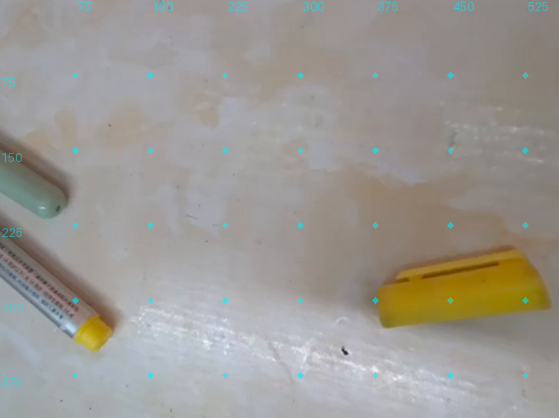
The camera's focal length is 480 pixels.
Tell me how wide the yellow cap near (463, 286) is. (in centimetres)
1.5 centimeters
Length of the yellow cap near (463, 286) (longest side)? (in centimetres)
4.0 centimeters
